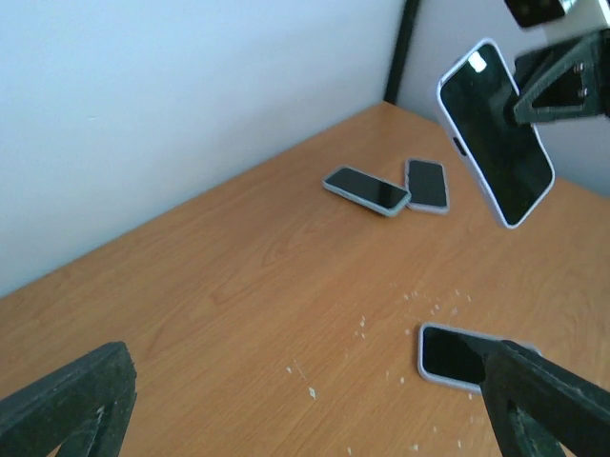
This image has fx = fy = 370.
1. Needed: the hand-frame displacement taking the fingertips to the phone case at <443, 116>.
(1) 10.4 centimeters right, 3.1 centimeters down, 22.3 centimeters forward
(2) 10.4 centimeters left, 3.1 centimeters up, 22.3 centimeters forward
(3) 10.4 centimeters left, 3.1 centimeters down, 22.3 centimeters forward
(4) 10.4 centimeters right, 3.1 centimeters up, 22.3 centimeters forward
4
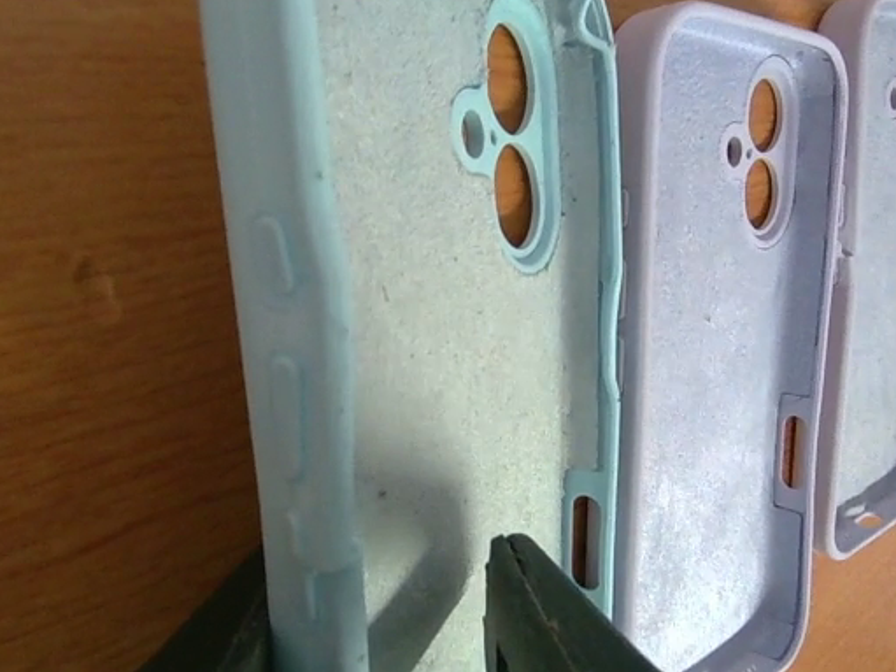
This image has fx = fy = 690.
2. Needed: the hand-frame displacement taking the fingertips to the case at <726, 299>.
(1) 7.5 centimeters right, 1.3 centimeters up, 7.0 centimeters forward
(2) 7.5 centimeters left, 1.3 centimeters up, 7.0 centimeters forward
1
